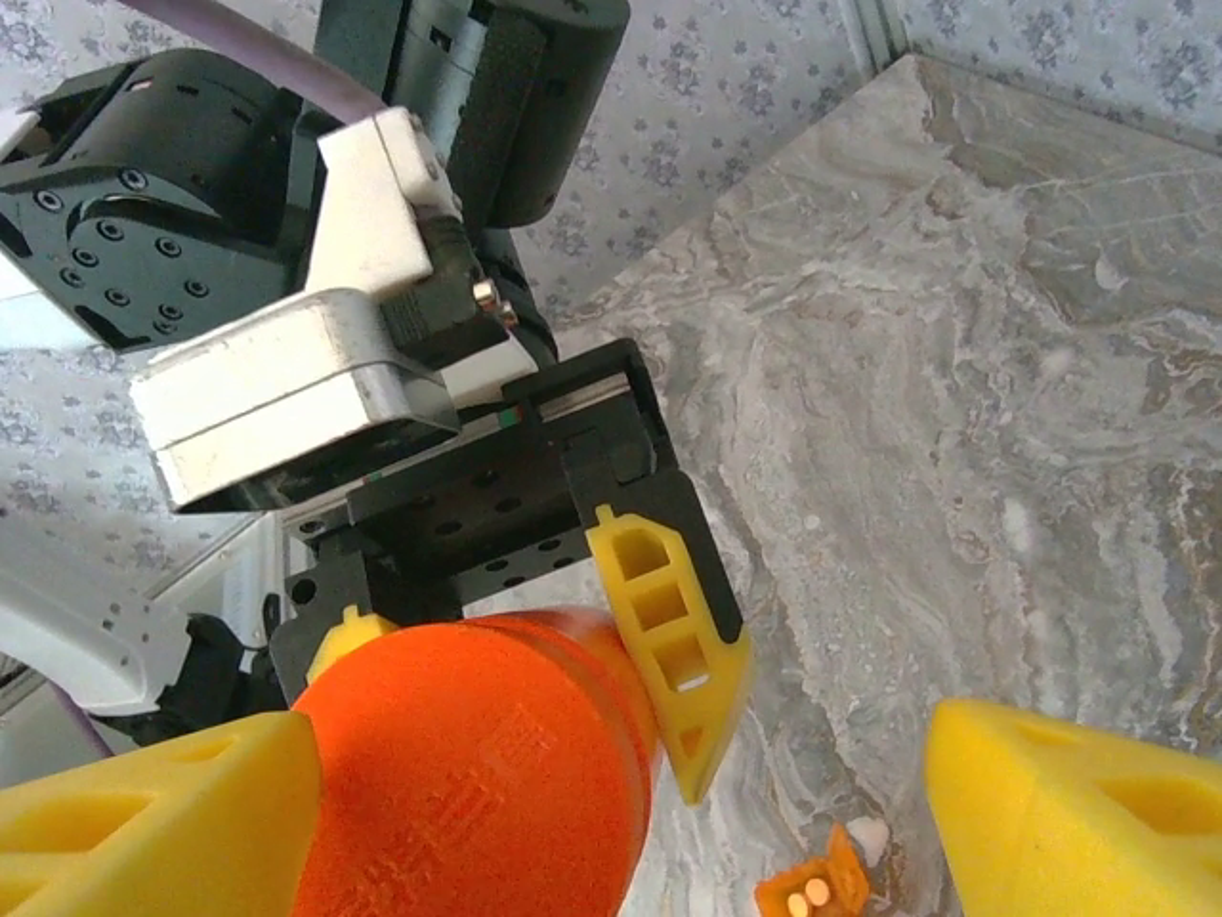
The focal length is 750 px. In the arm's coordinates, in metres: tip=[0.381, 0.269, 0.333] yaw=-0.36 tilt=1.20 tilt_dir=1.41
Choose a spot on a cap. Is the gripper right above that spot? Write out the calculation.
Cap: pixel (478, 784)
Where the gripper would land: (622, 741)
Error right in the picture: about -0.018 m
Error up in the picture: about -0.004 m
Picture right, in the arm's axes = (cos(yaw), sin(yaw)) = (cos(-0.36), sin(-0.36)) = (0.936, -0.352)
Picture up, in the arm's axes = (-sin(yaw), cos(yaw)) = (0.352, 0.936)
Move = error right * picture right + error up * picture up = -0.018 * (0.936, -0.352) + (-0.004) * (0.352, 0.936) = (-0.018, 0.003) m
Target = tip + move = (0.381, 0.269) + (-0.018, 0.003) = (0.363, 0.272) m
Distance to move = sqrt((-0.018)^2 + 0.003^2) = 0.018 m
Lined up (within 0.02 m)? 0.018 < 0.02, so yes
